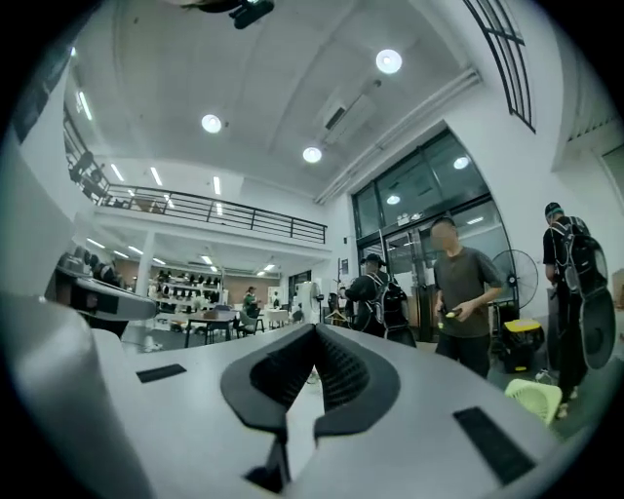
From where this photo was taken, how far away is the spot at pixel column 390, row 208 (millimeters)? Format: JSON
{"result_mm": 4194}

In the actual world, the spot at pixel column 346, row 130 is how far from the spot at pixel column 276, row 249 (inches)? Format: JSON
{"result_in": 178.0}

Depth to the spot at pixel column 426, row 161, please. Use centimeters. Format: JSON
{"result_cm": 314.5}

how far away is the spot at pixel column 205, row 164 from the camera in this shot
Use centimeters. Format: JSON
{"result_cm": 429.6}

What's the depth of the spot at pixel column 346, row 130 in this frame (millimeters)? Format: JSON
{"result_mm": 3821}

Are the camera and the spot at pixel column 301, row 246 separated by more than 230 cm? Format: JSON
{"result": true}

